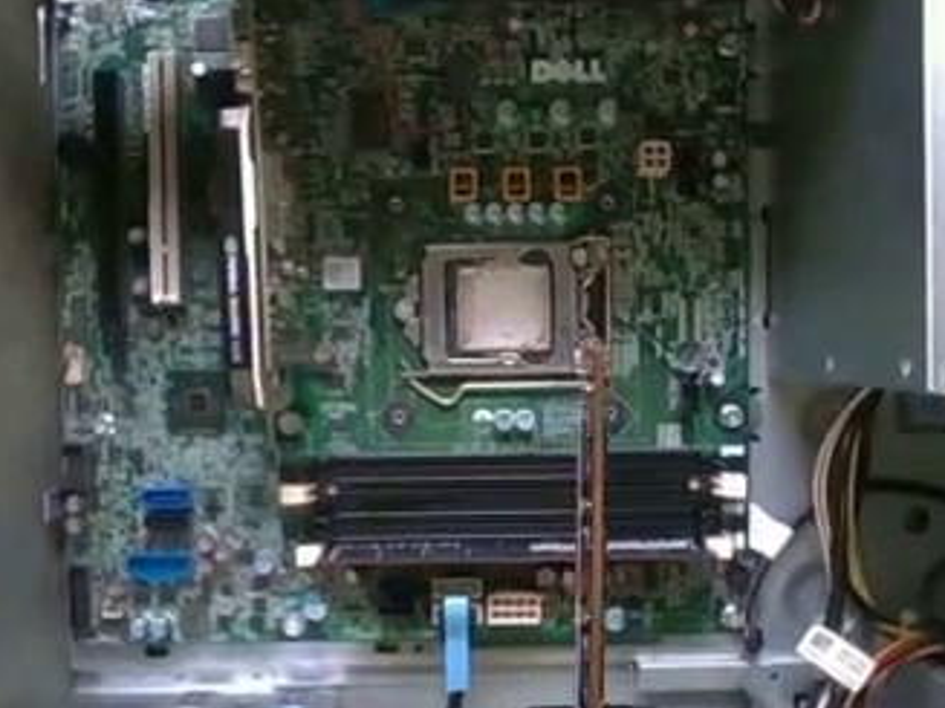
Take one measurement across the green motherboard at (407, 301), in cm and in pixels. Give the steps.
Real span ≈ 24.3 cm
Edge pixels: (60, 304), (745, 299)
Span in the image = √((745 − 60)² + (304 − 299)²) = 685 px
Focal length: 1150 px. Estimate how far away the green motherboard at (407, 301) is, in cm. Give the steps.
Depth = focal length × real span ÷ span in the image = 1150 × 24.3 ÷ 685 = 40.8 cm
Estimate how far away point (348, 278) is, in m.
0.406
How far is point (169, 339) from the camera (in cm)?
40.5
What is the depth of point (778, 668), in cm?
41.9
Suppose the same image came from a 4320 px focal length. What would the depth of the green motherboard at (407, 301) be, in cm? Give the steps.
Depth = focal length × real span ÷ span in the image = 4320 × 24.3 ÷ 685 = 153.2 cm
